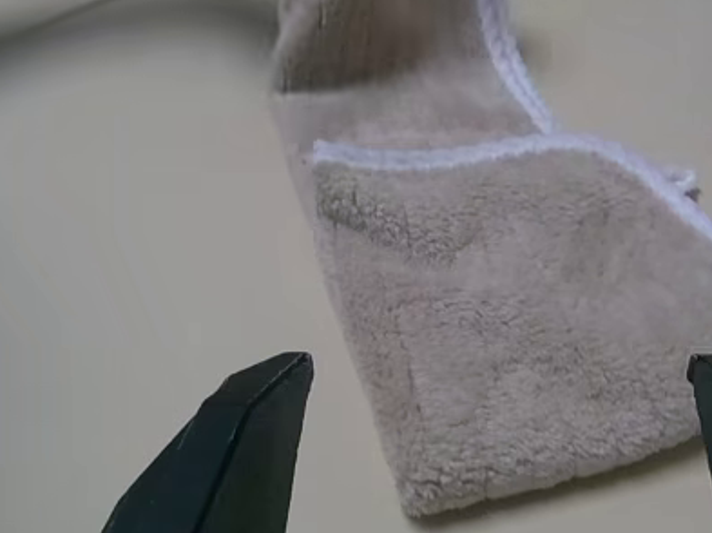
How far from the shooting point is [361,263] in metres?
0.26

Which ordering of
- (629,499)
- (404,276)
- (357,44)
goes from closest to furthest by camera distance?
(629,499) < (404,276) < (357,44)

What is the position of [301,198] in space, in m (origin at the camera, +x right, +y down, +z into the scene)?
(-0.021, -0.027, 0.296)

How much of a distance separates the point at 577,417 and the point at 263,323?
109 mm

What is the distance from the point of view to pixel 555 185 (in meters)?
0.26

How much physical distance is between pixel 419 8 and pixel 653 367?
21.9 centimetres

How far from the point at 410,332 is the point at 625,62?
244 mm

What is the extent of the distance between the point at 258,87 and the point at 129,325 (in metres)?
0.17

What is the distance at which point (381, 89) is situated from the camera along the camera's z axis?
1.153ft

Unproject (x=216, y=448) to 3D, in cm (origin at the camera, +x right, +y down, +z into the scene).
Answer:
(-1.8, 2.3, 9.1)

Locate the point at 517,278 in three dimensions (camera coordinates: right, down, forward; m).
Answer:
(0.055, 0.004, 0.238)

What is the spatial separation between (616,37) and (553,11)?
0.05 m

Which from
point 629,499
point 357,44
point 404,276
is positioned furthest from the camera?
point 357,44

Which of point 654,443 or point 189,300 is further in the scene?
point 189,300

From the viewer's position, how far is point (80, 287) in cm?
26.1

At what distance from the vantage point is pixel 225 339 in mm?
239

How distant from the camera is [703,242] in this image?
0.768 ft

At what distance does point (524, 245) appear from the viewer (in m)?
0.25

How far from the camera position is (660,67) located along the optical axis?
382mm

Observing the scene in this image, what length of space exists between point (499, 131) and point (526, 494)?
0.591ft

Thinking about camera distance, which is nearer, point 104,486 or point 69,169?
point 104,486

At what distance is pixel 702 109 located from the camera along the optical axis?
350mm

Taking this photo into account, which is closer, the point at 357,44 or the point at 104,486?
the point at 104,486
